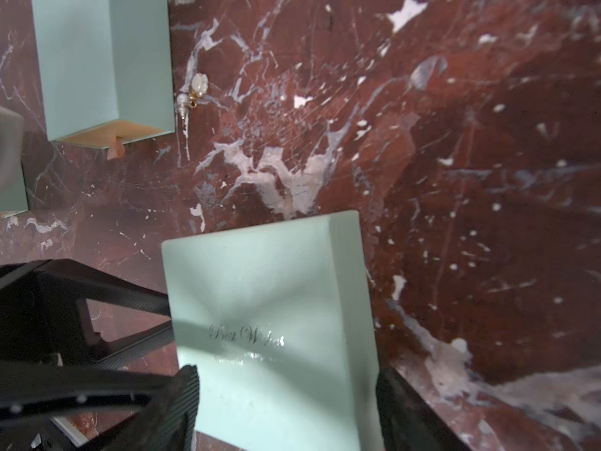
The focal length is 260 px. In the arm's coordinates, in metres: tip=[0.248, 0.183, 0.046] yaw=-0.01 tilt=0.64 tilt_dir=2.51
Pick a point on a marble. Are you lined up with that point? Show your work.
Marble: at (467, 119)
Spot straight below the gripper: (288, 374)
Error right in the picture ≈ 0.051 m
Error up in the picture ≈ 0.088 m
Picture right, in the arm's axes = (cos(yaw), sin(yaw)) = (cos(-0.01), sin(-0.01)) = (1.000, -0.010)
Picture up, in the arm's axes = (-sin(yaw), cos(yaw)) = (0.010, 1.000)
Move = error right × picture right + error up × picture up = 0.051 × (1.000, -0.010) + 0.088 × (0.010, 1.000) = (0.052, 0.087) m
New position = tip + move = (0.248, 0.183) + (0.052, 0.087) = (0.300, 0.270) m
Distance to move = √(0.052² + 0.087²) = 0.101 m
Lined up (within 0.02 m)? 0.101 ≥ 0.02, so no
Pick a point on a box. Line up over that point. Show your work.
Box: at (103, 45)
Spot straight below the gripper: (288, 374)
Error right in the picture ≈ -0.110 m
Error up in the picture ≈ 0.136 m
Picture right, in the arm's axes = (cos(yaw), sin(yaw)) = (cos(-0.01), sin(-0.01)) = (1.000, -0.010)
Picture up, in the arm's axes = (-sin(yaw), cos(yaw)) = (0.010, 1.000)
Move = error right × picture right + error up × picture up = -0.110 × (1.000, -0.010) + 0.136 × (0.010, 1.000) = (-0.109, 0.137) m
New position = tip + move = (0.248, 0.183) + (-0.109, 0.137) = (0.139, 0.320) m
Distance to move = √((-0.109)² + 0.137²) = 0.175 m
Lined up to begin with (within 0.02 m)? 0.175 ≥ 0.02, so no
